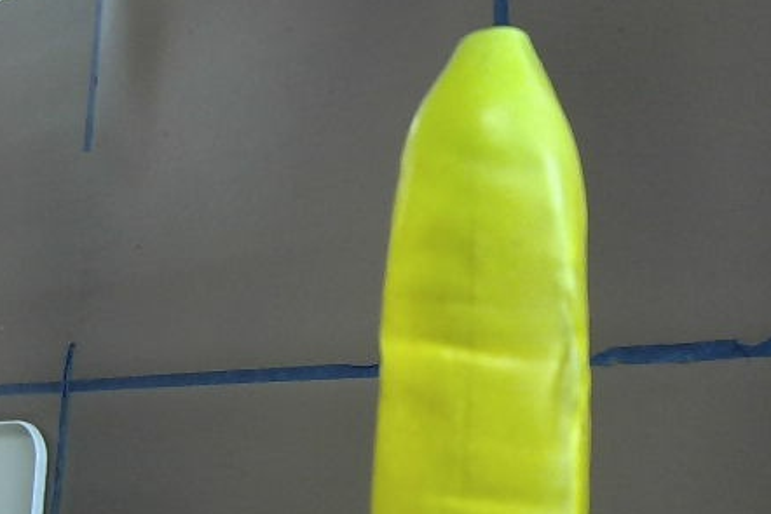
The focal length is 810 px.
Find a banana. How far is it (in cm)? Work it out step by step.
Location: (484, 406)
Edges: (381, 391), (588, 395)
Apparent size = sqrt((588 - 381)^2 + (395 - 391)^2) = 207 px
True size ≈ 3.1 cm
Distance from the camera = focal length * true size / apparent size = 810 * 3.1 / 207 = 12.1 cm
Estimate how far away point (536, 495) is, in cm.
11.1
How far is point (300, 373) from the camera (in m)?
0.541
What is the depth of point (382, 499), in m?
0.120
